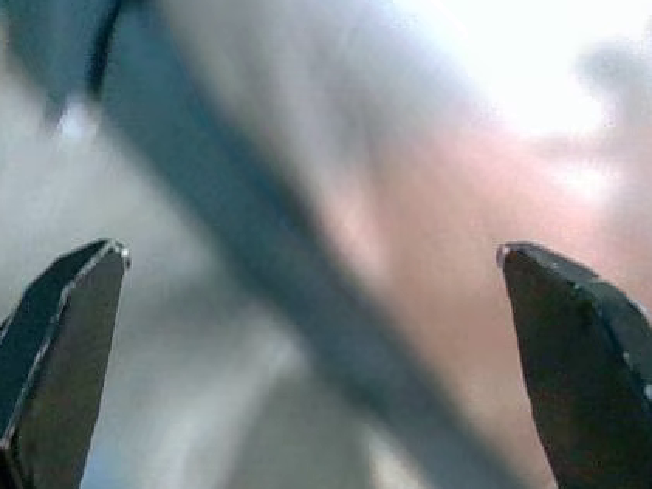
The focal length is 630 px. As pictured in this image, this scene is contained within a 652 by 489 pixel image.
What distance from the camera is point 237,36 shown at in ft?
1.336

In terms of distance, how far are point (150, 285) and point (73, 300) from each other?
620 millimetres

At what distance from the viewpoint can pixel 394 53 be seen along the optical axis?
34.6cm

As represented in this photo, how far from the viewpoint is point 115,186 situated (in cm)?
70.7

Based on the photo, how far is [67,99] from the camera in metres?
0.645

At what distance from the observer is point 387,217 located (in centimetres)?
41.3

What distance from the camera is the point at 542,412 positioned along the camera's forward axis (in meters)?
0.098

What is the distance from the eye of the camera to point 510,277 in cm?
11.2

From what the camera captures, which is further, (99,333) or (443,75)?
(443,75)

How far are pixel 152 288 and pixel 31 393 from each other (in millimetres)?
630

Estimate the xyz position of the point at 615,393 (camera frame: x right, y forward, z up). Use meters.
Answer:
(0.034, 0.080, -0.018)

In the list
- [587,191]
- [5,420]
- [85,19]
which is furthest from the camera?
[85,19]

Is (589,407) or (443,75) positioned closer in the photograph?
(589,407)

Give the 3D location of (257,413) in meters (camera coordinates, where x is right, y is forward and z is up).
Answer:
(-0.071, 0.656, -0.172)

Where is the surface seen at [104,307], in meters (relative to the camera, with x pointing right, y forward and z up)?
(-0.034, 0.094, -0.009)

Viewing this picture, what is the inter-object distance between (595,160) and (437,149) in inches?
3.16

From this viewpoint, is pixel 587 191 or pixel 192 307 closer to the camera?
pixel 587 191

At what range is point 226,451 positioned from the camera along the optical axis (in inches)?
24.62

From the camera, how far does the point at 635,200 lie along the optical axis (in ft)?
1.084

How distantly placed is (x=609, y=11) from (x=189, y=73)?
0.928ft

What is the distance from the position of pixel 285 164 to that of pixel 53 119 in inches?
15.03

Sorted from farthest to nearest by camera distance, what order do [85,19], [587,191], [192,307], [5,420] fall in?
[192,307] > [85,19] > [587,191] > [5,420]
